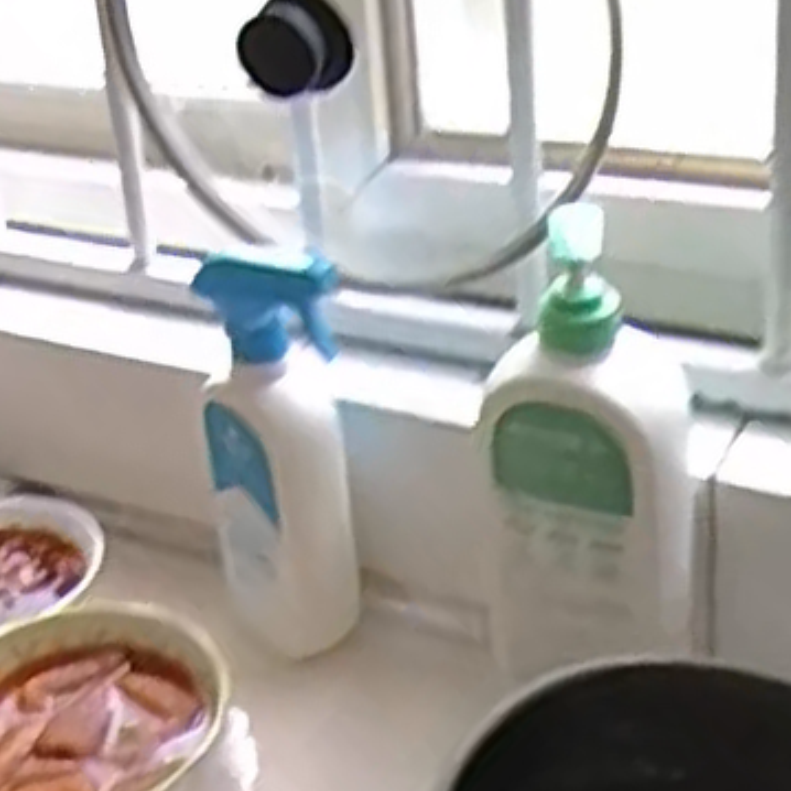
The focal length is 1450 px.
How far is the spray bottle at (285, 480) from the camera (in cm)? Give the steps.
Endpoints: (259, 250), (298, 661)
Actual size: about 22.1 cm
Size in the image = sqrt((298 - 259)^2 + (661 - 250)^2) = 413 px
Depth = focal length * actual size / size in the image = 1450 * 22.1 / 413 = 77.6 cm
